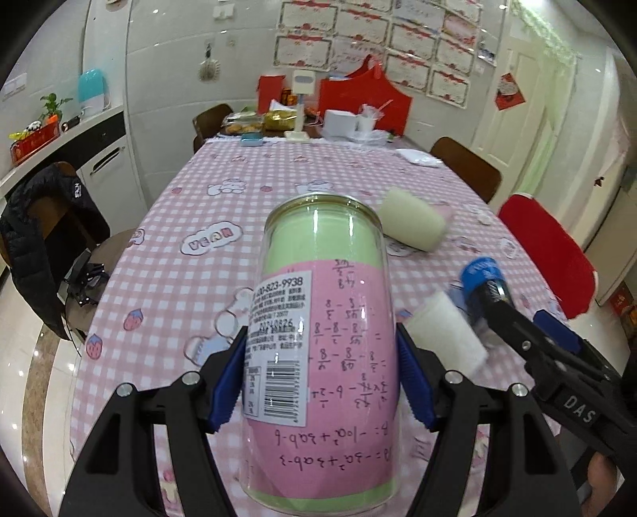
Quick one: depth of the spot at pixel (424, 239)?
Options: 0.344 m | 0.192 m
0.344 m
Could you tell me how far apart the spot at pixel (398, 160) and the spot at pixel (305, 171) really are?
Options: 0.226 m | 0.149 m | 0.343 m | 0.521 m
0.343 m
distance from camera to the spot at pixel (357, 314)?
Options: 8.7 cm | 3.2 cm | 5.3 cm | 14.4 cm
8.7 cm
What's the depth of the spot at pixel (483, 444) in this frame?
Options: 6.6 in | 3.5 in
6.6 in
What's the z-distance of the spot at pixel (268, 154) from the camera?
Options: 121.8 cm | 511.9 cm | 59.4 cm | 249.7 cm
59.4 cm
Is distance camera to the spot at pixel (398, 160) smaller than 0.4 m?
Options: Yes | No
No
